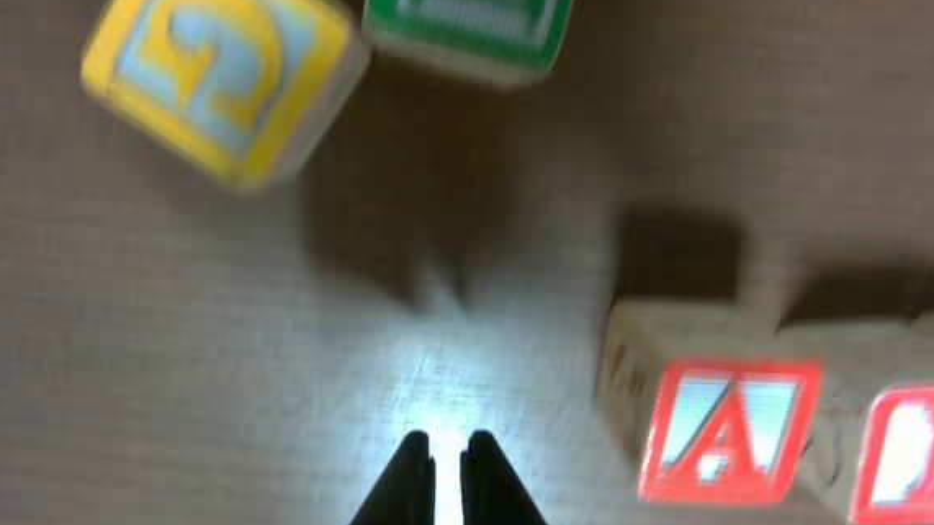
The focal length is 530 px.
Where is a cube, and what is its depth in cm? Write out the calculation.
Position in the image: (478, 26)
Edges: (367, 32), (563, 32)
Size in the image = 563 - 367 = 196 px
Actual size ≈ 2.9 cm
Distance from the camera = focal length · actual size / size in the image = 530 · 2.9 / 196 = 7.8 cm
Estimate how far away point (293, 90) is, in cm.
7.9
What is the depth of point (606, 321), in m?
0.123
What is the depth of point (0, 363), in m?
0.124
